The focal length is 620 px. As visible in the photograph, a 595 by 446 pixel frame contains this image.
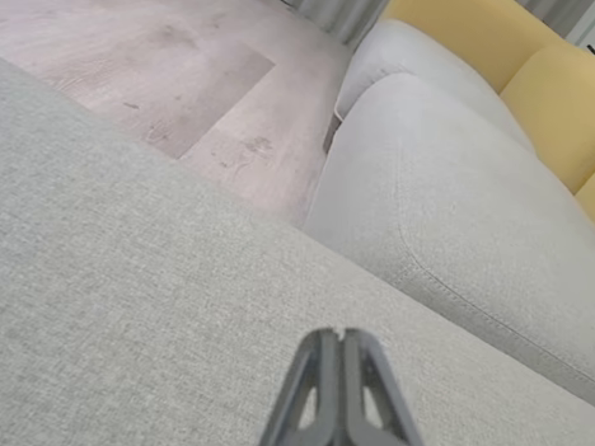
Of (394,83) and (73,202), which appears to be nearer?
(73,202)

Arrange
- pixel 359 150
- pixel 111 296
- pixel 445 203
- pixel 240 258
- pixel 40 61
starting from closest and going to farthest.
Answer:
pixel 111 296 < pixel 240 258 < pixel 445 203 < pixel 359 150 < pixel 40 61

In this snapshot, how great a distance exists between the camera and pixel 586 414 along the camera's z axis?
0.41 m

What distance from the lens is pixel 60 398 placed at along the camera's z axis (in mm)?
190

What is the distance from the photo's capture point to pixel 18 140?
31.0cm

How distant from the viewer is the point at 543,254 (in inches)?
28.99

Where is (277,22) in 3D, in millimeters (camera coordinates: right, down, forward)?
(-87, -915, 2993)

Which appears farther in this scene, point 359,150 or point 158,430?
point 359,150

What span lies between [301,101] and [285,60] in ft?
1.37

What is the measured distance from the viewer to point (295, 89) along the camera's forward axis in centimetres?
220.5

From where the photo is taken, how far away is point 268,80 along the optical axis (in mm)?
2100

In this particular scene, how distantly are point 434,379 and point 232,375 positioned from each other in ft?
0.43

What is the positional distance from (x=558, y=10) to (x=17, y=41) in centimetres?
298.0

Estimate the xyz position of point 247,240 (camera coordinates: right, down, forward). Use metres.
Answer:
(-0.028, 0.010, 0.349)

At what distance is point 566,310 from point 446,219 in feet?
0.54

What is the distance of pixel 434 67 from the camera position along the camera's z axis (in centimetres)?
188.1

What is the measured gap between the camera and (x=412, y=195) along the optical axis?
0.74 m

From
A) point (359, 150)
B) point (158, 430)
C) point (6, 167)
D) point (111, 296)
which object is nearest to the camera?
point (158, 430)

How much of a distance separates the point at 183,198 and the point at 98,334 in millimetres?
144

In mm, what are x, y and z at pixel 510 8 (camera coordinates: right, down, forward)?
(885, -889, 2645)

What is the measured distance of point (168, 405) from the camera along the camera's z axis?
20.9cm

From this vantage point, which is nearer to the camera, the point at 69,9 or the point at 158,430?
the point at 158,430

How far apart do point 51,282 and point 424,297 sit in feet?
1.38
